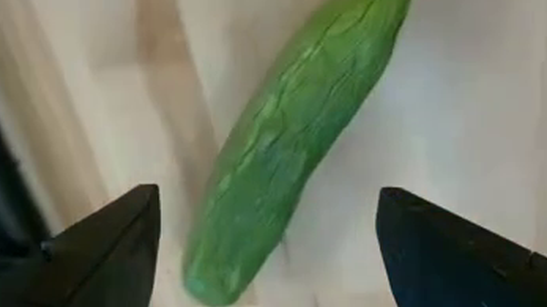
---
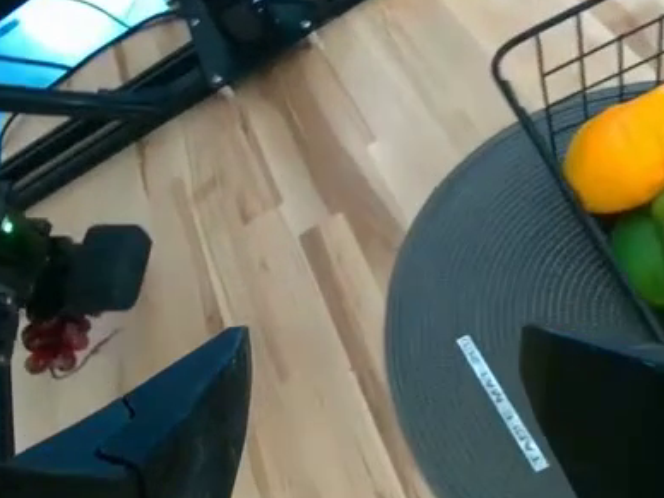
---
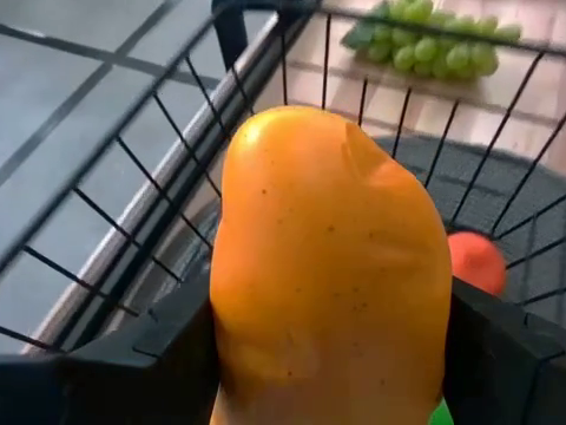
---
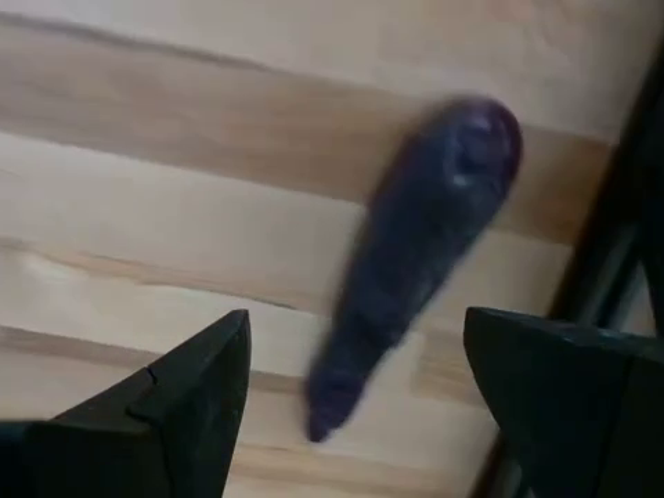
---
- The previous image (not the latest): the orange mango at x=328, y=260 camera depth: 7.2cm
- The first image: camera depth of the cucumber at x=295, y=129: 17.8cm
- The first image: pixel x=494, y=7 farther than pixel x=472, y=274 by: 11.2cm
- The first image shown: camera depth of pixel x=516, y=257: 7.9cm
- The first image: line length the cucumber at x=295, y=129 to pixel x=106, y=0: 8.7cm
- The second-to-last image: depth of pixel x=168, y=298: 8.1cm
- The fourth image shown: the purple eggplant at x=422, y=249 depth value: 16.9cm
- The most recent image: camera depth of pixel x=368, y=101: 17.1cm
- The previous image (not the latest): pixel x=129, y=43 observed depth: 187.7cm
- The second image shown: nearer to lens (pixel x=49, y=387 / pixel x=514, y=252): pixel x=514, y=252
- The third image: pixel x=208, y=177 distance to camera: 29.0cm
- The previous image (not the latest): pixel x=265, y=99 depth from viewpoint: 34.4cm
